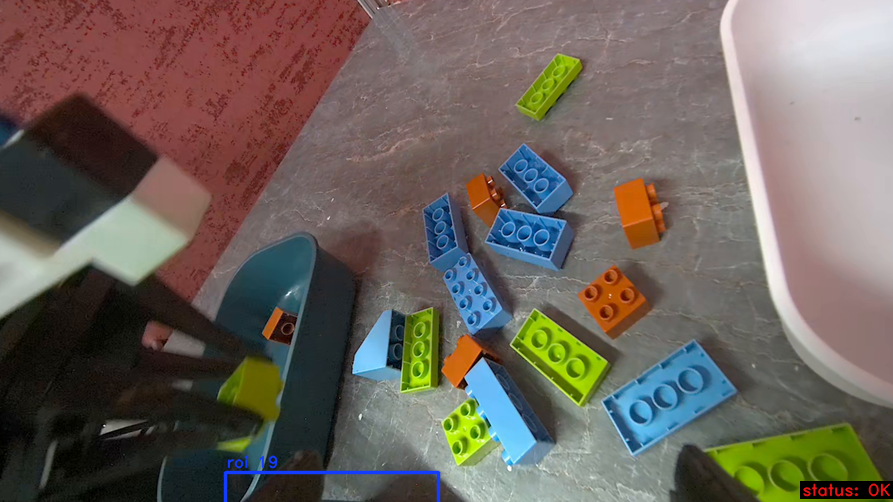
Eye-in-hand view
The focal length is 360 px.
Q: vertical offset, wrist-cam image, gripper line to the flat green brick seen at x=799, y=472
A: Down by 6 centimetres
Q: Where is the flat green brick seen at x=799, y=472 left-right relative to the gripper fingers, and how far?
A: Right by 14 centimetres
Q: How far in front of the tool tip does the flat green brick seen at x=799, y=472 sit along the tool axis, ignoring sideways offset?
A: 4 centimetres
